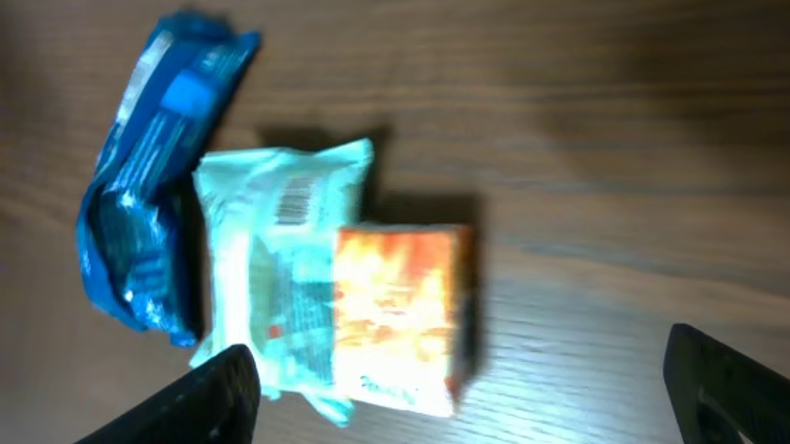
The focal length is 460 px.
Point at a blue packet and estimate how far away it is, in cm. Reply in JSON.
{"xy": [195, 55], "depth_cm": 22.3}
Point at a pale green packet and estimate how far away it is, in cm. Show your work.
Pixel: (277, 194)
Edges: (265, 393), (284, 149)
Size in pixels = √((284 − 265)² + (393 − 149)²) = 245 px
Real size ≈ 10.6 cm
Depth = focal length × real size ÷ size in pixels = 460 × 10.6 ÷ 245 = 19.9 cm
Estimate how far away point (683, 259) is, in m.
0.17
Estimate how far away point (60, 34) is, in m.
0.29
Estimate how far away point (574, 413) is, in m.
0.18
